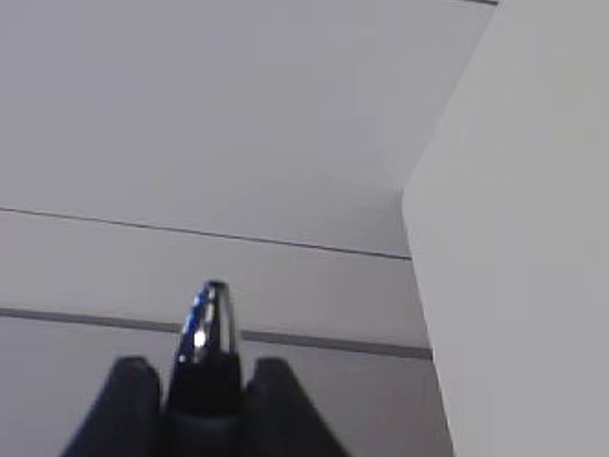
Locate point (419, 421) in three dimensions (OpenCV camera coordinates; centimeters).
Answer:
(16.8, 28.7, 138.6)

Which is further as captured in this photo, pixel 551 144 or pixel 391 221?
pixel 391 221

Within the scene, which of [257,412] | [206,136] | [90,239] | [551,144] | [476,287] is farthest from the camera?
[90,239]

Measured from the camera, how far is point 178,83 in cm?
99.0

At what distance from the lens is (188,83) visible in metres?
0.991

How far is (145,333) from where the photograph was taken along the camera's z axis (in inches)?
51.76

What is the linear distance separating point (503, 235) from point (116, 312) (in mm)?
622

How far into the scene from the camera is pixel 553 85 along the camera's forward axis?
832 millimetres

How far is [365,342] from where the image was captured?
141.1 cm

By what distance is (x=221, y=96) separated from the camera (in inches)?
39.87

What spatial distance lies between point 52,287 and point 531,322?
686mm

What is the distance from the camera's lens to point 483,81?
3.196 ft

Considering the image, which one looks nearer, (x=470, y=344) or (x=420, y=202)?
(x=470, y=344)

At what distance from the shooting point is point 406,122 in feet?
3.528

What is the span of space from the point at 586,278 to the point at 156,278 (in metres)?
0.656

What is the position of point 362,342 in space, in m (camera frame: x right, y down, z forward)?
(0.087, 0.174, 1.410)

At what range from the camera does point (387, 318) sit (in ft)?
4.503

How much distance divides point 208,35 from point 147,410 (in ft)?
2.888

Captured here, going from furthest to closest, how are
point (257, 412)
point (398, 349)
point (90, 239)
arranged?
point (398, 349) > point (90, 239) > point (257, 412)

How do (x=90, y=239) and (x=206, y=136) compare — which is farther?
(x=90, y=239)

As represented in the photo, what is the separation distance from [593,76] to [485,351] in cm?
28.5

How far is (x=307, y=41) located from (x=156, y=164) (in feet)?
0.812

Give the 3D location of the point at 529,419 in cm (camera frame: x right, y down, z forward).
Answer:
(19.1, 16.4, 81.4)
